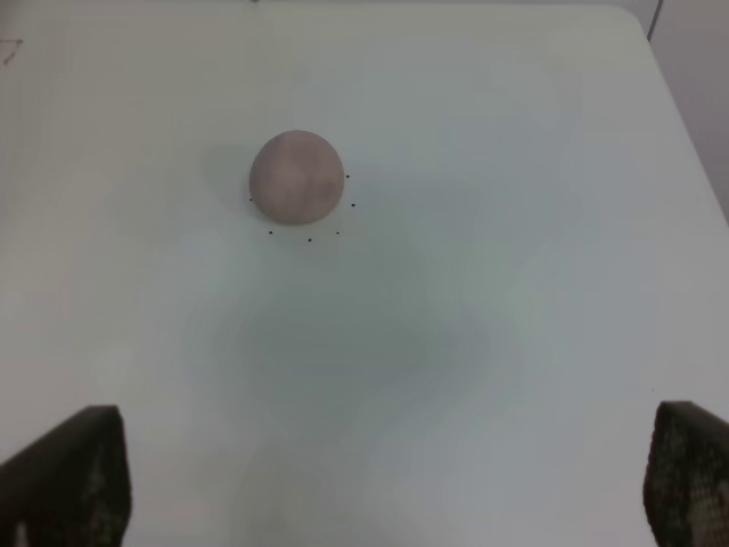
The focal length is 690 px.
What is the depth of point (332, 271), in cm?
46.8
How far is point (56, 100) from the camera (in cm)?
56.9
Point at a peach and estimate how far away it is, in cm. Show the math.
Location: (295, 174)
Endpoints: (297, 130), (297, 225)
Apparent size = 225 - 130 = 95 px
Real size ≈ 6.5 cm
Depth = focal length × real size / apparent size = 690 × 6.5 / 95 = 47.2 cm
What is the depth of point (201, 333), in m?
0.431
